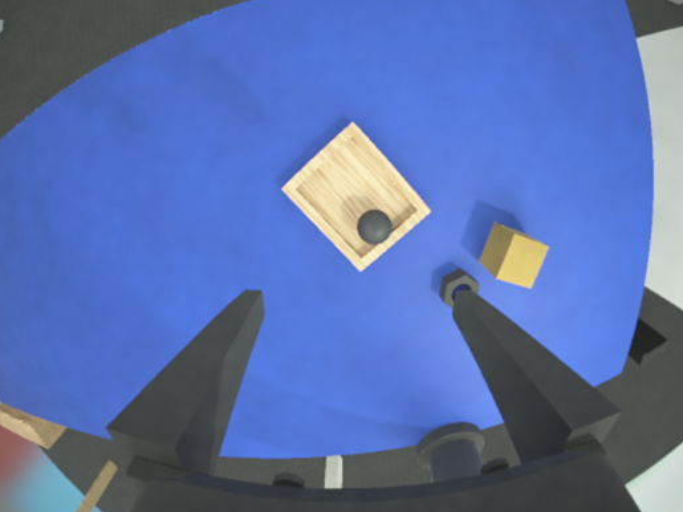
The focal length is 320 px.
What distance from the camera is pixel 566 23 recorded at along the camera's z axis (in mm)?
197

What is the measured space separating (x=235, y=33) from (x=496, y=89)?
23.1cm

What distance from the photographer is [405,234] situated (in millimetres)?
271

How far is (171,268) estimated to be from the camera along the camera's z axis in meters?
0.286

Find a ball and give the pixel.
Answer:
(374, 227)

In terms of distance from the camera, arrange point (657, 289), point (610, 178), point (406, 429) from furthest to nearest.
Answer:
point (657, 289)
point (406, 429)
point (610, 178)

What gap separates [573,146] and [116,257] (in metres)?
0.482

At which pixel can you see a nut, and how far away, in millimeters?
(452, 281), 267 millimeters

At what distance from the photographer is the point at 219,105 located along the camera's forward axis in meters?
0.235

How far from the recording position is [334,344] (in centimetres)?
30.9

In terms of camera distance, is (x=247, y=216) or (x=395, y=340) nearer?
(x=247, y=216)

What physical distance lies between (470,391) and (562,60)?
0.368 m

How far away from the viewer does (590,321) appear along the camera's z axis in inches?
11.96

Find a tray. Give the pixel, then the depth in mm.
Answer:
(352, 191), 256 mm

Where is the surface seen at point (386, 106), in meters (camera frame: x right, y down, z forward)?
(0.037, -0.119, 0.236)

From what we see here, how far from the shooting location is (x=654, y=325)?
4.652 feet

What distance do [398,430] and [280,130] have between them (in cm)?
35.9

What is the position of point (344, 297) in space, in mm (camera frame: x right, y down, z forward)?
(2, 38, 292)

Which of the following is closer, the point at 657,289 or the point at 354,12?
the point at 354,12

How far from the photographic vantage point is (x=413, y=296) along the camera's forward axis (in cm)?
29.1

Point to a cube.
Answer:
(512, 256)
